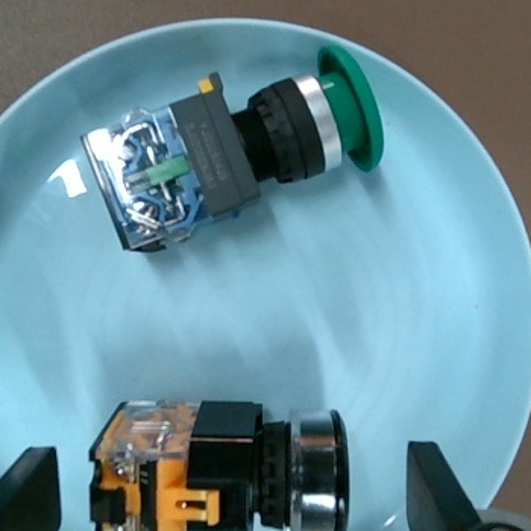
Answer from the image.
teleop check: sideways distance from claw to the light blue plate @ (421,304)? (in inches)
right by 2.3
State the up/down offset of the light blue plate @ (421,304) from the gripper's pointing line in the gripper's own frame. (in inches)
up by 1.4
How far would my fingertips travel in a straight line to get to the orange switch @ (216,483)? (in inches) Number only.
0.6
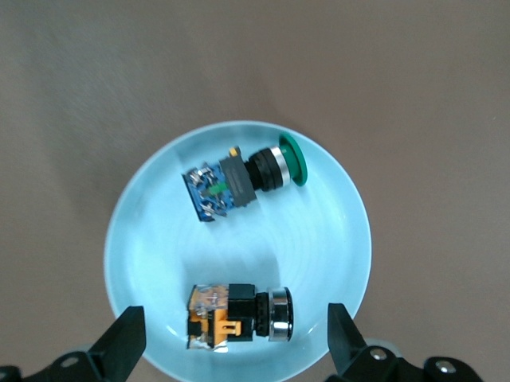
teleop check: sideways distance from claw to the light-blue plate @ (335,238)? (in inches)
right by 2.8
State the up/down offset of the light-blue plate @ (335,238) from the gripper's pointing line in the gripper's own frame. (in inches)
up by 0.8
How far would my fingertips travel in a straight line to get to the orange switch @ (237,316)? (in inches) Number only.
1.2
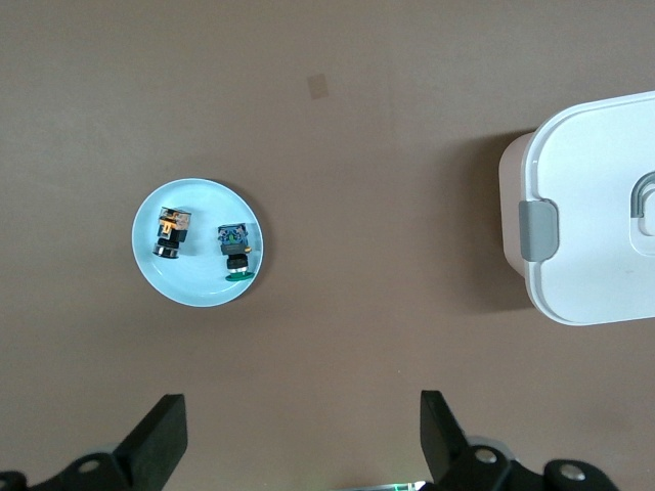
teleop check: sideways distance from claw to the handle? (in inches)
right by 12.7
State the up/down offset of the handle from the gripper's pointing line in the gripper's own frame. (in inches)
up by 3.7
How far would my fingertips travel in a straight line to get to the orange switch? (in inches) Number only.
16.9
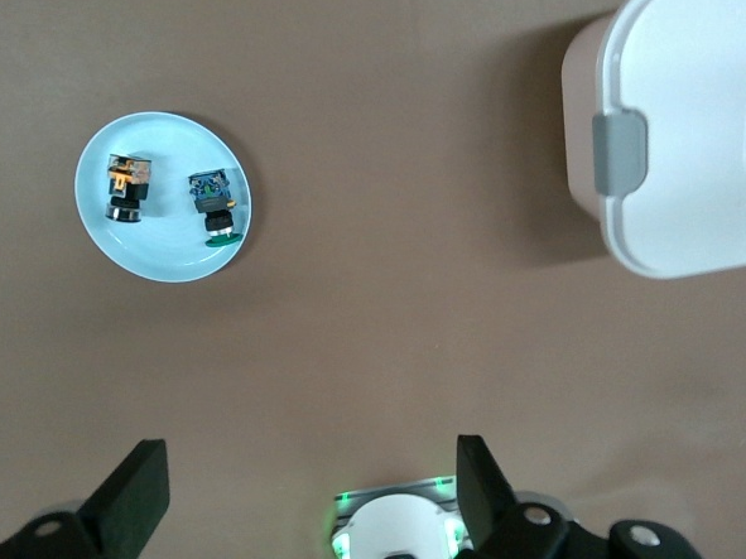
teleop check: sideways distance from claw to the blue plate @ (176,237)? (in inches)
left by 7.1
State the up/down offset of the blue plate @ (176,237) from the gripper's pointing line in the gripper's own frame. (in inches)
up by 2.2
